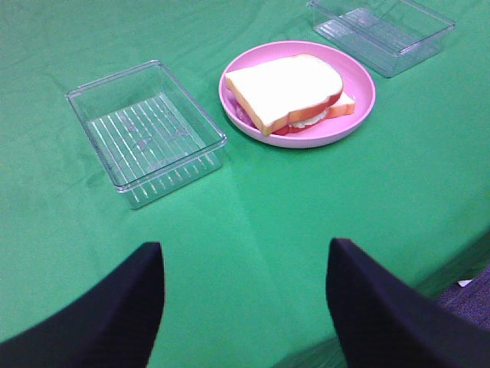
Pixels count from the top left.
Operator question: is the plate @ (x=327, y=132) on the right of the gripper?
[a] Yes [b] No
a
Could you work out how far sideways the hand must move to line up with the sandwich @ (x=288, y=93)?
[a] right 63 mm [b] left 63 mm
a
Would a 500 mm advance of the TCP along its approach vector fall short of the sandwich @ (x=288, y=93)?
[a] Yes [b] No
b
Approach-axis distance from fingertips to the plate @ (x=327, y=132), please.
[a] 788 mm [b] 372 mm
b
